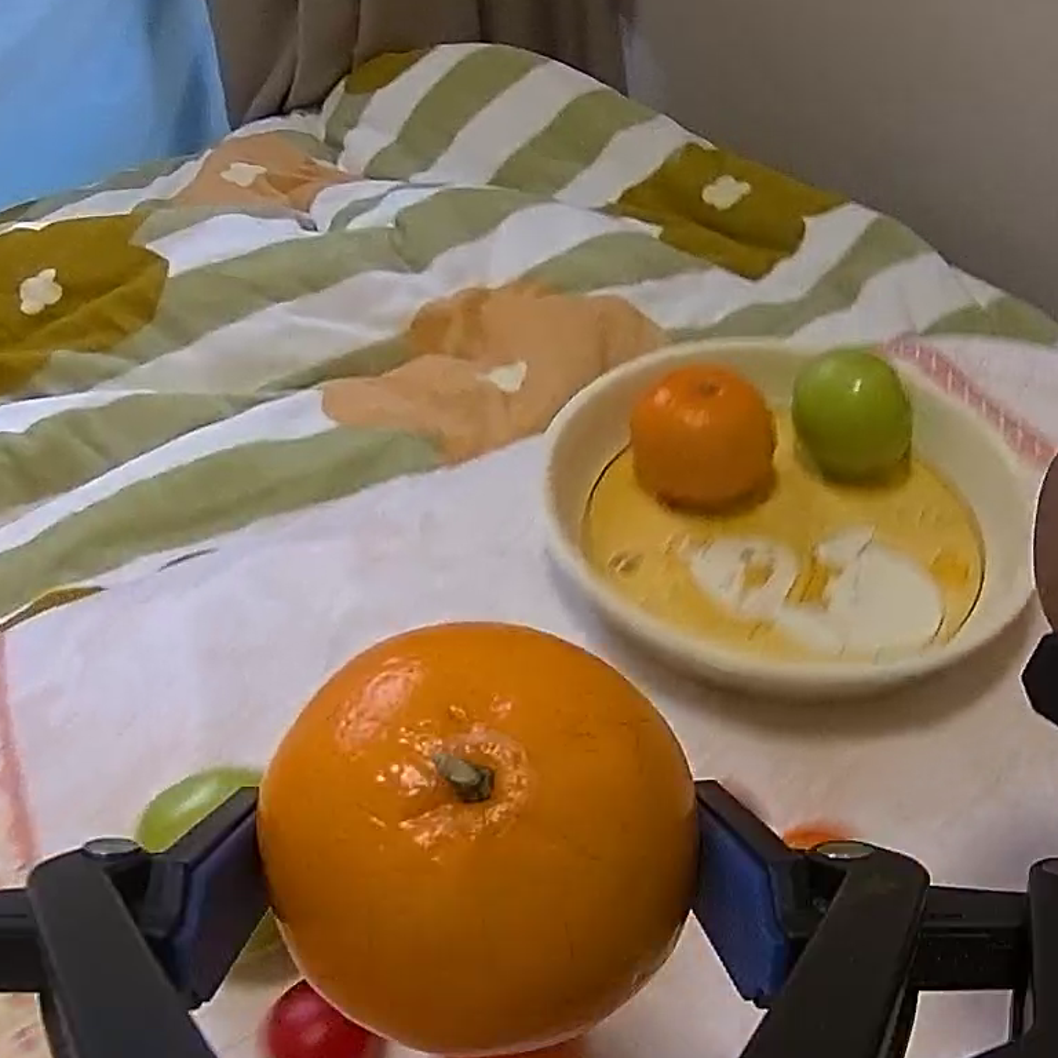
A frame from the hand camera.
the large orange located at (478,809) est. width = 5.7 centimeters
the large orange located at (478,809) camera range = 12.2 centimeters
